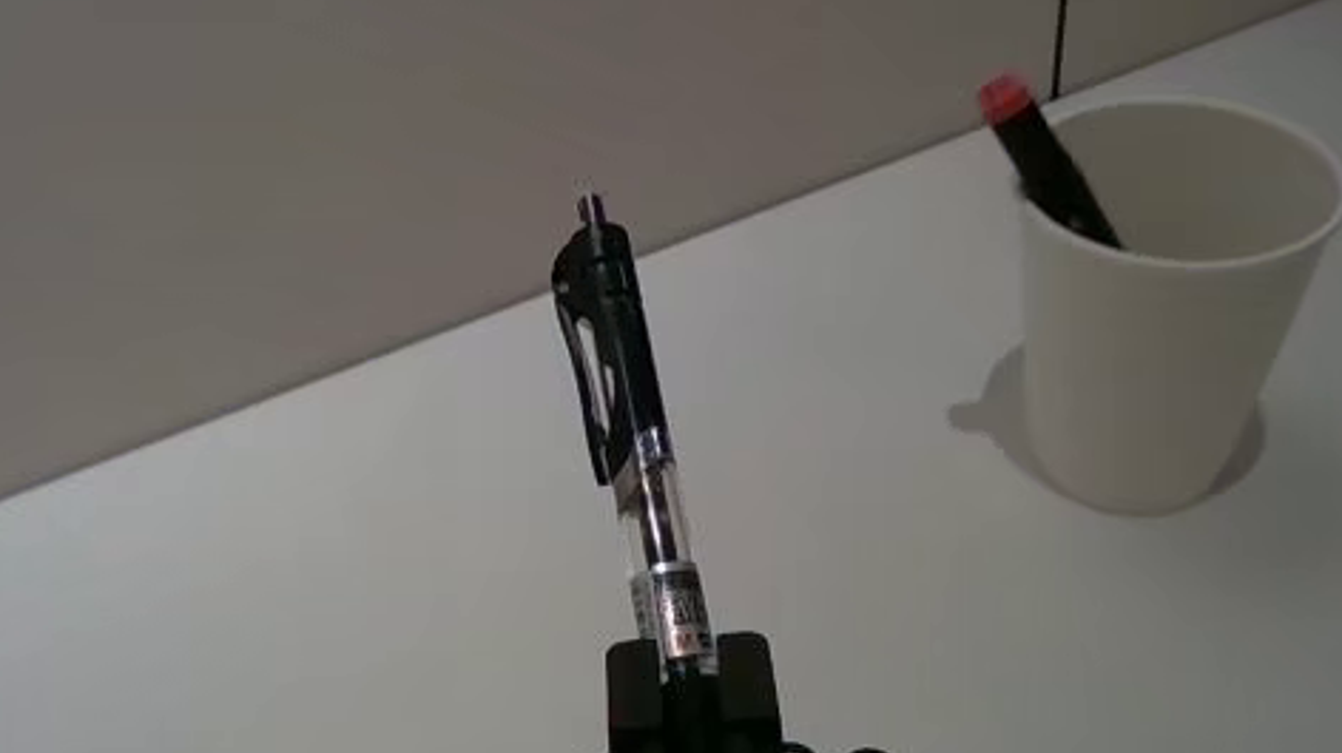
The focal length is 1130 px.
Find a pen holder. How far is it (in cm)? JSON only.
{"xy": [1155, 339], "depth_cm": 30.5}
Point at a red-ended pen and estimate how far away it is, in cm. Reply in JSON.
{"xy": [1053, 183], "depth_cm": 30.6}
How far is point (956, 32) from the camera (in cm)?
52.3
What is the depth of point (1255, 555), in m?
0.346
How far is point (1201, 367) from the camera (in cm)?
30.9
